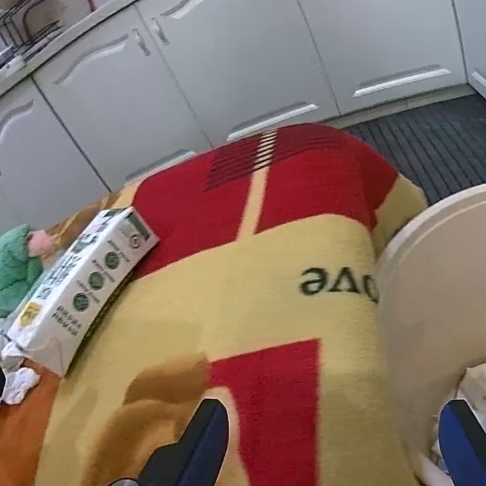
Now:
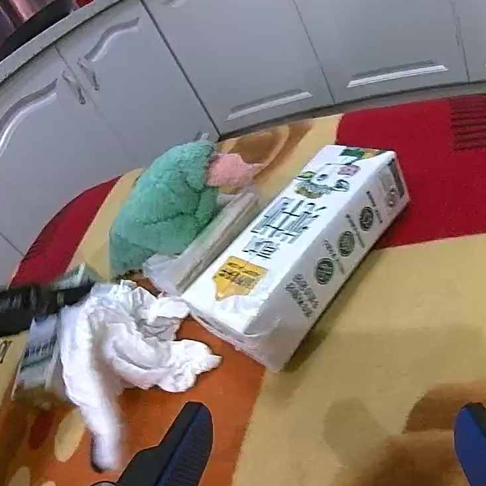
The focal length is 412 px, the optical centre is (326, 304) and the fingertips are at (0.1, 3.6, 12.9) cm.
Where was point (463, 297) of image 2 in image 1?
[173, 303]
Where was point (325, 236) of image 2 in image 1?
[77, 278]
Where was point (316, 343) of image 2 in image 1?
[86, 354]
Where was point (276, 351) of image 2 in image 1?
[54, 361]
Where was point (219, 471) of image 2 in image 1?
[33, 452]
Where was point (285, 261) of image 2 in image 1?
[52, 299]
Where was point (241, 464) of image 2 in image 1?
[44, 445]
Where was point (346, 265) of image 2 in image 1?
[99, 296]
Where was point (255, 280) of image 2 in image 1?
[37, 314]
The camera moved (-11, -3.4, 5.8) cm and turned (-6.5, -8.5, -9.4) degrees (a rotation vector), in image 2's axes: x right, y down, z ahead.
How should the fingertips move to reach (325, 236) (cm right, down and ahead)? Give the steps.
Match in image 1: (77, 278)
Lens distortion: too large to triangulate
Depth by eye ≈ 17.0 cm
Right of the camera = (x - centre x) × depth / focal length = (325 - 326) × 17.0 / 412 = 0.0 cm
Down from the camera = (y - centre y) × depth / focal length = (236 - 304) × 17.0 / 412 = -2.8 cm
From the fingertips = (right, down, depth) - fingertips = (0.0, -2.8, 17.0) - (0.1, 3.6, 12.9) = (-0.1, -6.4, 4.1) cm
Between the fingers? no
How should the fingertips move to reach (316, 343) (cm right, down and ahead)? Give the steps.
Match in image 1: (86, 354)
Lens distortion: too large to triangulate
Depth by eye ≈ 18.5 cm
Right of the camera = (x - centre x) × depth / focal length = (316 - 326) × 18.5 / 412 = -0.4 cm
Down from the camera = (y - centre y) × depth / focal length = (343 - 304) × 18.5 / 412 = 1.8 cm
From the fingertips = (right, down, depth) - fingertips = (-0.4, 1.8, 18.5) - (0.1, 3.6, 12.9) = (-0.5, -1.8, 5.6) cm
Between the fingers? no
